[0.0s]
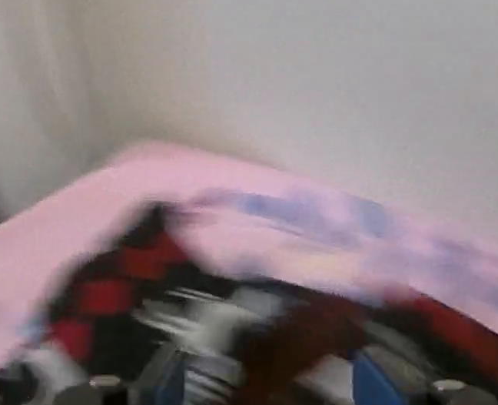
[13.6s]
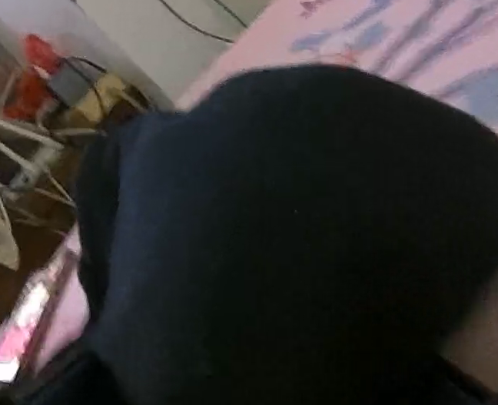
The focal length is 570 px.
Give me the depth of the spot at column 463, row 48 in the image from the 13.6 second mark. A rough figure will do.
Around 0.31 meters.
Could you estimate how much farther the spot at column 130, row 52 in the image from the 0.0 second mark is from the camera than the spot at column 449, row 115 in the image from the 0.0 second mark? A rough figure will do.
0.25 meters, approximately.
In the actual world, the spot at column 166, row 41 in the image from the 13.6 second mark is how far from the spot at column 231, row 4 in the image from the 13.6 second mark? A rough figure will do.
approx 0.11 meters
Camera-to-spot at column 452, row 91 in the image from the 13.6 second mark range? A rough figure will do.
0.28 meters, roughly.
